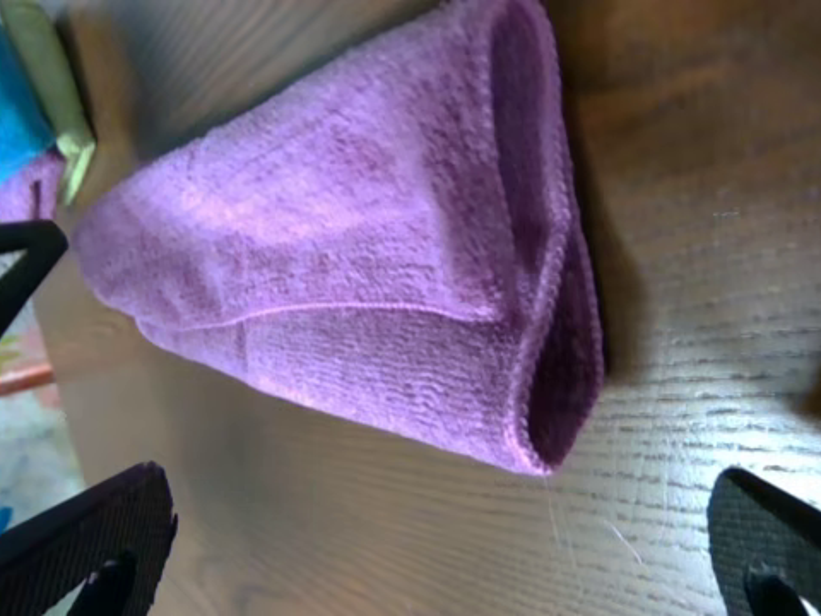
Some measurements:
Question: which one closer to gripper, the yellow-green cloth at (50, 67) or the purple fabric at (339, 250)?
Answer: It's the purple fabric.

